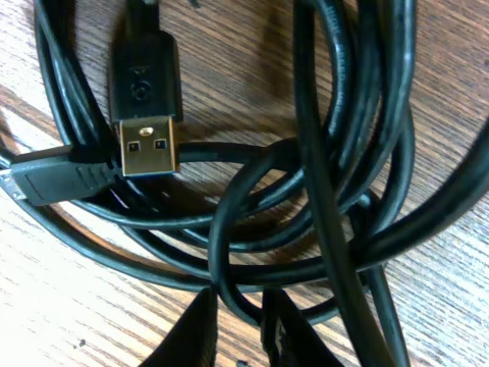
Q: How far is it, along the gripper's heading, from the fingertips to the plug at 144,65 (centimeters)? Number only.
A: 3
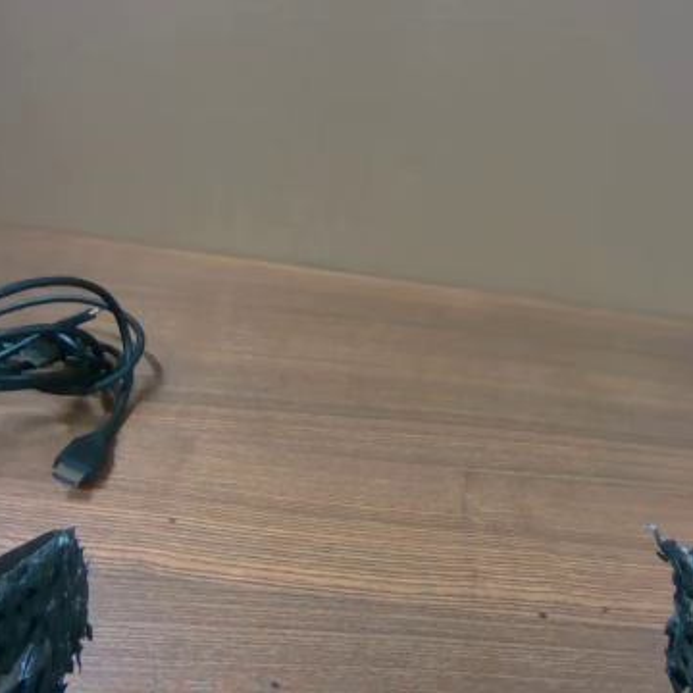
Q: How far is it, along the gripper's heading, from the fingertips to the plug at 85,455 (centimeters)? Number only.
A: 20
